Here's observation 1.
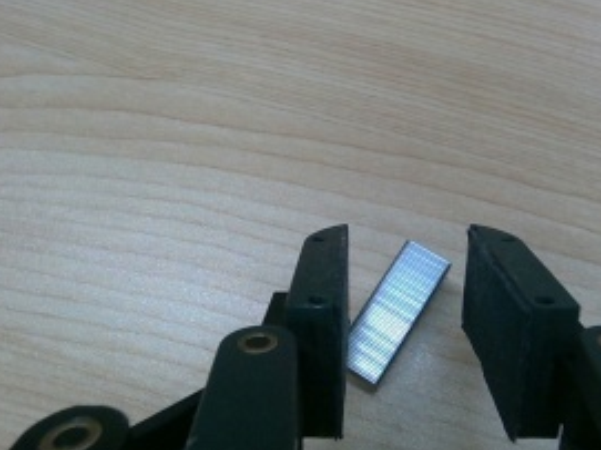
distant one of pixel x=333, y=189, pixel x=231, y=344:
pixel x=333, y=189
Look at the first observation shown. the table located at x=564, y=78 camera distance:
14.4 cm
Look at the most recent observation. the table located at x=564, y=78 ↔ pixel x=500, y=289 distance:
10.3 cm
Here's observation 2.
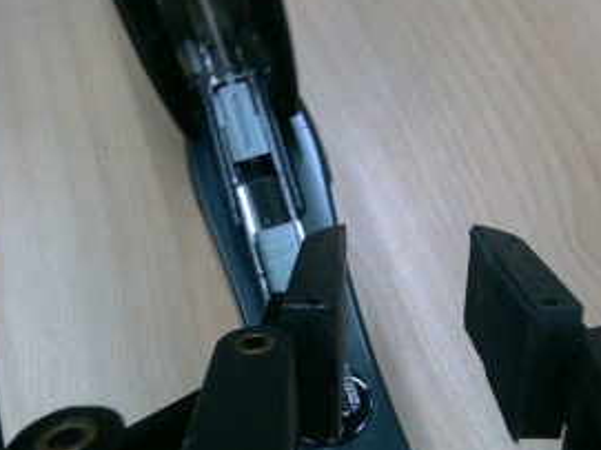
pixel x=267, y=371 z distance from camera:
6.6 cm
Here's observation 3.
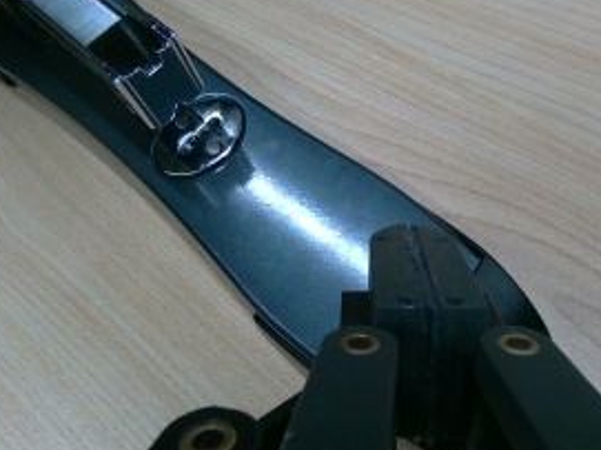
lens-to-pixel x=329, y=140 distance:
15.2 cm
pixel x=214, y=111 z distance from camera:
14.4 cm
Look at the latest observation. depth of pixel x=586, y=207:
12.5 cm
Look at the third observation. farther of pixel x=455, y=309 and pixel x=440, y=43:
pixel x=440, y=43
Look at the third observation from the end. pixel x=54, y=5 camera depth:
18.9 cm
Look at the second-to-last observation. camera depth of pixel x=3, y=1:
25.0 cm
